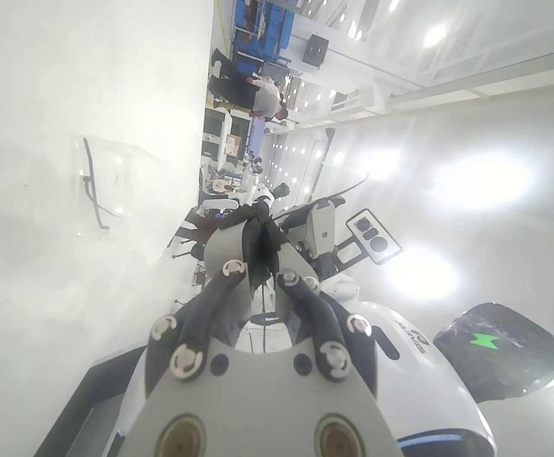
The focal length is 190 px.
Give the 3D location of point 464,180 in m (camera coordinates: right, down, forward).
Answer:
(3.416, -0.802, 3.331)

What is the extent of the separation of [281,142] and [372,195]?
11.779 ft

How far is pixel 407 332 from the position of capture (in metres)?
0.399

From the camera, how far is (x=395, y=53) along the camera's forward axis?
4.324 metres

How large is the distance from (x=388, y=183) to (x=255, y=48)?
420.0 cm

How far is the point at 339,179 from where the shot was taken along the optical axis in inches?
219.52

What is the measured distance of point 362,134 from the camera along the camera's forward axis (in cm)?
517.7

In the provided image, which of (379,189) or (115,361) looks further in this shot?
(379,189)

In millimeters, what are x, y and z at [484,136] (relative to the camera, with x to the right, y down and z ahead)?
(3613, -1491, 3193)

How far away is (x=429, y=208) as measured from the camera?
12.105 feet

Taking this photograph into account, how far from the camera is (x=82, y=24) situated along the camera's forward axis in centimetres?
15.1

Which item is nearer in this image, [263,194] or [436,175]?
[263,194]

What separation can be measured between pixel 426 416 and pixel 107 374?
2.134ft

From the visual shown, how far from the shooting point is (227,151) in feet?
8.567

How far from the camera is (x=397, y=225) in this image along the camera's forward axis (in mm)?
4127

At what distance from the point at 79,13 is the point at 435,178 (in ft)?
16.178
